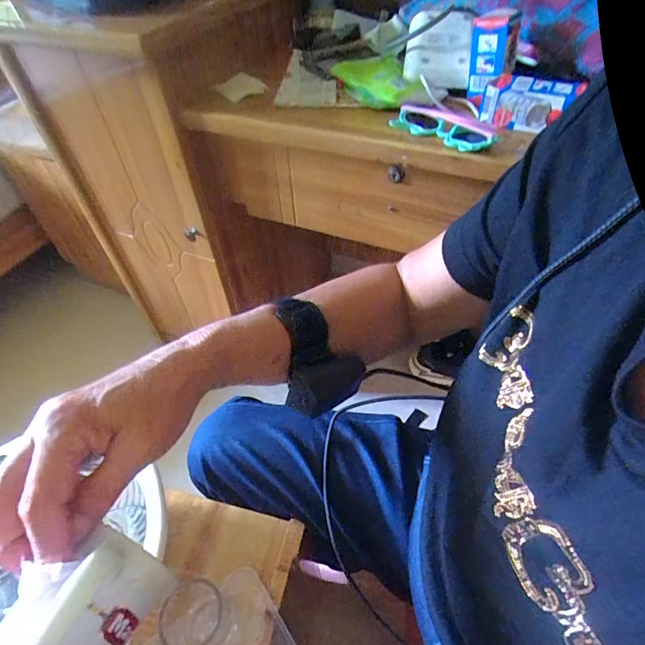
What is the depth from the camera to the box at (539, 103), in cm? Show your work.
Edges: (485, 88), (575, 99)
Real span across the line of sight ≈ 10.5 cm
Apparent span = √((575 − 485)² + (99 − 88)²) = 91 px
Focal length ≈ 400 px
Distance from the camera = focal length × real span / apparent span = 400 × 10.5 / 91 = 46.2 cm
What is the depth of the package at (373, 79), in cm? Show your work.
Edges: (330, 69), (428, 102)
Real span across the line of sight ≈ 14.0 cm
Apparent span = √((428 − 330)² + (102 − 69)²) = 103 px
Distance from the camera = focal length × real span / apparent span = 400 × 14.0 / 103 = 54.4 cm
